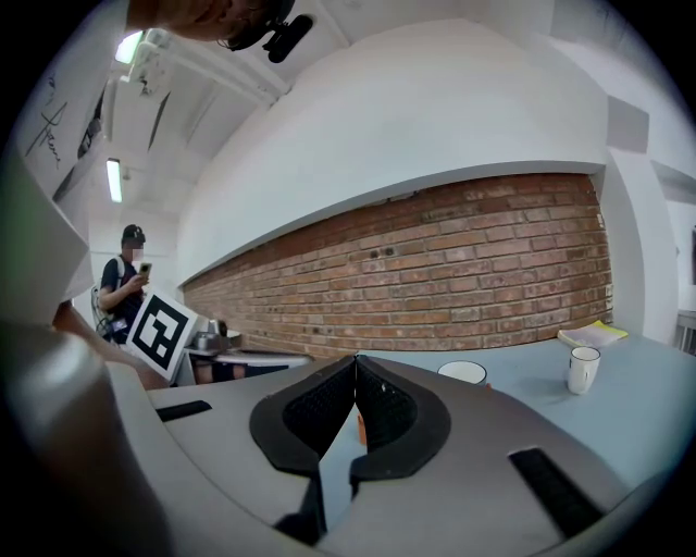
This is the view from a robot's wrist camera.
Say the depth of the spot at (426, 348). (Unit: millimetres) Roughly 618 mm.
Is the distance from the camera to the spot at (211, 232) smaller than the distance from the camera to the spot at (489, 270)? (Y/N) N.
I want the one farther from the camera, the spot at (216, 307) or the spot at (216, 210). The spot at (216, 307).
